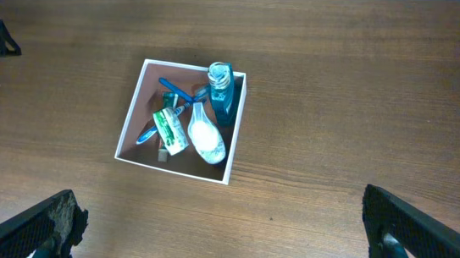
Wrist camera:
The side offset from the fingertips to the bottle at (220,70) works out to 14 millimeters right.
